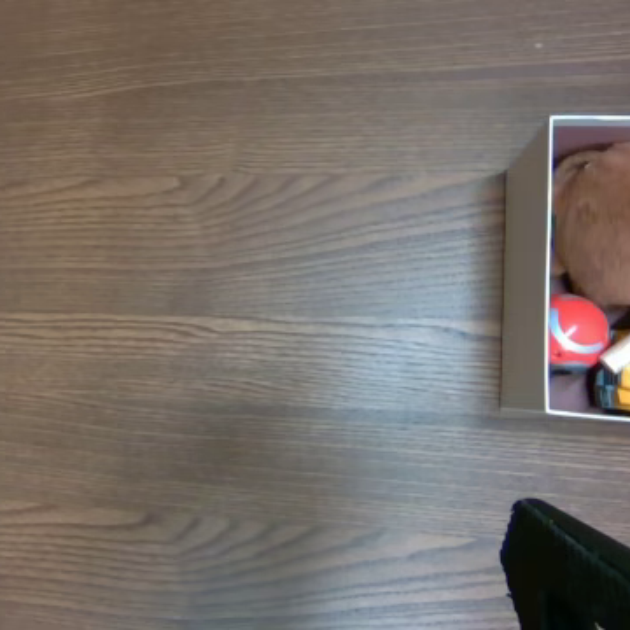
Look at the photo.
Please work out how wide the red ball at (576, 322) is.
roughly 3.9 centimeters
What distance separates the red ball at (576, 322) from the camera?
roughly 37.4 centimeters
